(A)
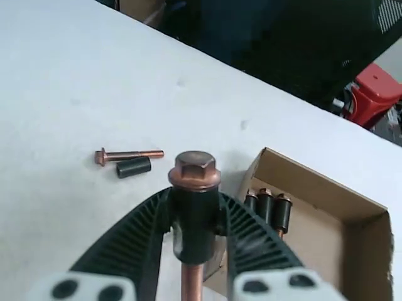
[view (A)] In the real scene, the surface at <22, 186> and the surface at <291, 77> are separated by 60.5 cm, point to point.
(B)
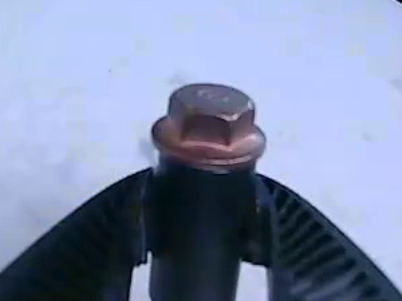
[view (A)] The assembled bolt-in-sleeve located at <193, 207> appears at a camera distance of 10.9 cm.
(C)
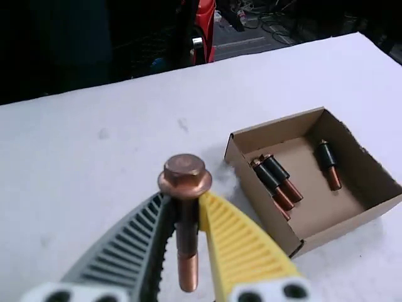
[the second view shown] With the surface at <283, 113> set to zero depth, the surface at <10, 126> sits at -5.4 cm.
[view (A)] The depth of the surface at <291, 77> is 68.8 cm.
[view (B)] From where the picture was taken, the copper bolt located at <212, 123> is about 11.4 cm away.
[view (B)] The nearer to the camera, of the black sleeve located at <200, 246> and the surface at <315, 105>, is the black sleeve located at <200, 246>.
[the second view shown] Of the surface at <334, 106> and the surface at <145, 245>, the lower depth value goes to the surface at <145, 245>.
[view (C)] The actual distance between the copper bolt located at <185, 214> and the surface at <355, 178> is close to 32.5 cm.
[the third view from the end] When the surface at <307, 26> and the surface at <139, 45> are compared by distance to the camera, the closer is the surface at <139, 45>.
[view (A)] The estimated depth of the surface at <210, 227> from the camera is 11.6 cm.
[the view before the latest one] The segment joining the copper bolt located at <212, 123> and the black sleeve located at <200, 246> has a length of 2.7 cm.
